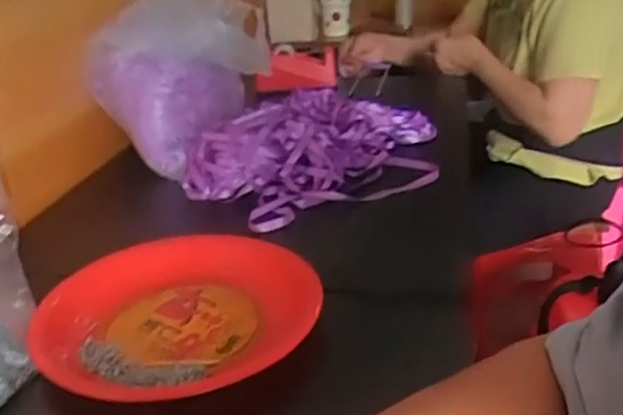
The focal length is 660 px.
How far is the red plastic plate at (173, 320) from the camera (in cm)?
55.3
